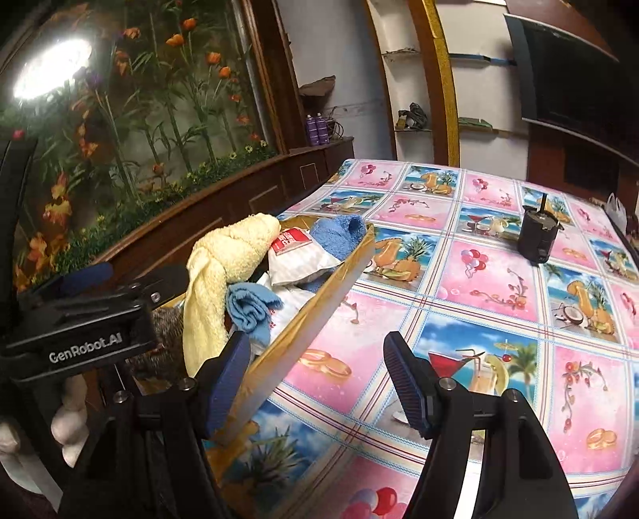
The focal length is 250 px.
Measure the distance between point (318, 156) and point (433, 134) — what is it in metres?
0.741

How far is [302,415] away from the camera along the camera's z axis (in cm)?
16.6

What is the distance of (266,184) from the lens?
129.6 centimetres

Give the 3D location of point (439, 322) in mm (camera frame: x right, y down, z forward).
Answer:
(117, 49, 211)

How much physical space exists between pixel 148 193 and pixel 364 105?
4.809 feet

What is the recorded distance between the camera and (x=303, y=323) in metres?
0.190

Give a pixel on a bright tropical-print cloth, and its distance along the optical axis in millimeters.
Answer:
[499, 300], 211 millimeters

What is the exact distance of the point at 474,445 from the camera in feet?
0.370

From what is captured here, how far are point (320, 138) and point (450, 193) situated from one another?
1234 mm

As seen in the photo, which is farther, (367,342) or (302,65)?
(302,65)

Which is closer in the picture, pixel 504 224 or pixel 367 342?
pixel 367 342

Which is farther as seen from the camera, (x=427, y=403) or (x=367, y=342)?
(x=367, y=342)

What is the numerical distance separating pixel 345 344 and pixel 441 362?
0.088 meters

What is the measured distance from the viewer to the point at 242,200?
1.185 m

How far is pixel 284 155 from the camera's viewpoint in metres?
1.342

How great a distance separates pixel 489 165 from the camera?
3.826 ft

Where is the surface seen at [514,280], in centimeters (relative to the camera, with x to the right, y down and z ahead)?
(23.7, 1.1, 22.5)

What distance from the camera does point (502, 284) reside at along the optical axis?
22.5 centimetres

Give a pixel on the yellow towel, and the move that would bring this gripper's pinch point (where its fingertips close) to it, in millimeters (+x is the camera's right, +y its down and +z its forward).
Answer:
(224, 272), offset (-81, -36, 73)
